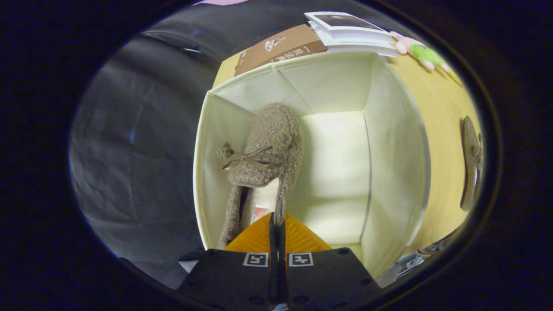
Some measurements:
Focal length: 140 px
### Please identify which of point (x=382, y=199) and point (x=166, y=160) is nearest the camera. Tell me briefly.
The closer one is point (x=382, y=199).

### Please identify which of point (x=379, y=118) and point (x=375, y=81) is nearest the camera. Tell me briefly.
The closer one is point (x=375, y=81).

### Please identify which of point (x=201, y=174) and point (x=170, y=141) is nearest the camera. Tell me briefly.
The closer one is point (x=201, y=174).

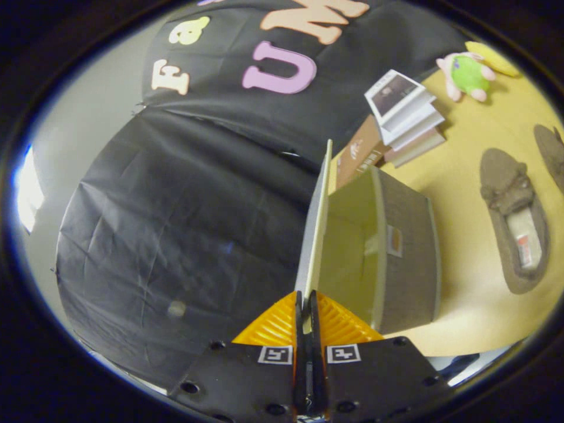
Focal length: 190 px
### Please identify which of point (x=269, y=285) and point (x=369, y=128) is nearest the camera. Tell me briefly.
The closer one is point (x=369, y=128).

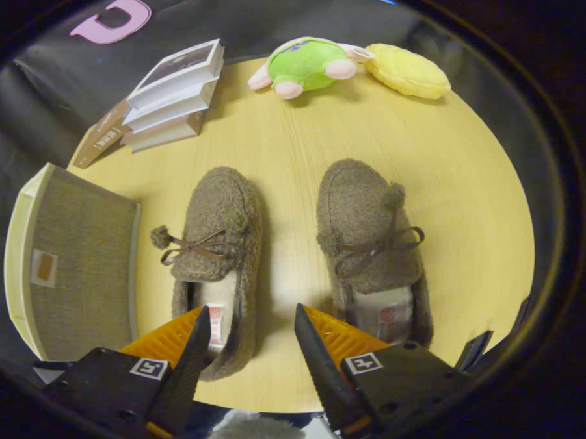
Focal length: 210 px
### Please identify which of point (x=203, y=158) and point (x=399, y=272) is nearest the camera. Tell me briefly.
The closer one is point (x=399, y=272).

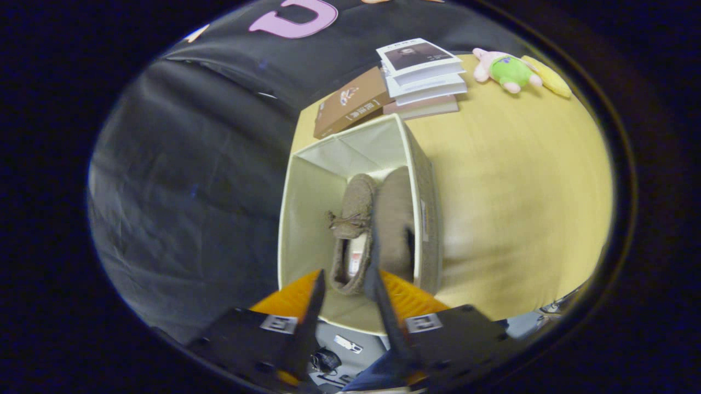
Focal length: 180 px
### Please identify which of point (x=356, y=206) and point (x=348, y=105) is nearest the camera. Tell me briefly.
The closer one is point (x=356, y=206).

